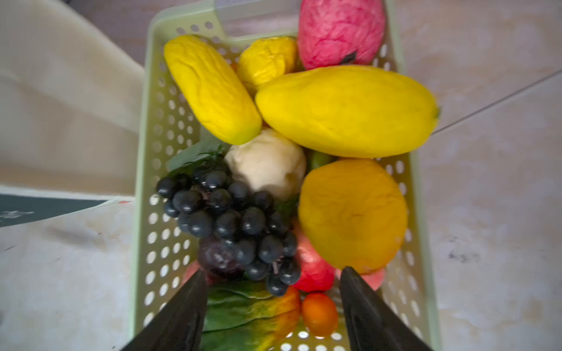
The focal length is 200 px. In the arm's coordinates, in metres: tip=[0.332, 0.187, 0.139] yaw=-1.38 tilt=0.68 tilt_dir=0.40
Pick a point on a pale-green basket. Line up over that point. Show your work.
Pale-green basket: pixel (164, 249)
Going straight down, the gripper lands at: (282, 255)
Offset right in the picture ≈ -0.110 m
Offset up in the picture ≈ -0.002 m
Picture right, in the arm's axes = (cos(yaw), sin(yaw)) = (cos(-1.38), sin(-1.38)) = (0.190, -0.982)
Picture up, in the arm's axes = (-sin(yaw), cos(yaw)) = (0.982, 0.190)
Move = offset right * picture right + offset up * picture up = -0.110 * (0.190, -0.982) + (-0.002) * (0.982, 0.190) = (-0.023, 0.108) m
Goal = tip + move = (0.332, 0.187) + (-0.023, 0.108) = (0.309, 0.295) m
Length of the move = sqrt((-0.023)^2 + 0.108^2) = 0.110 m
Lined up already (within 0.02 m)? 0.110 >= 0.02, so no
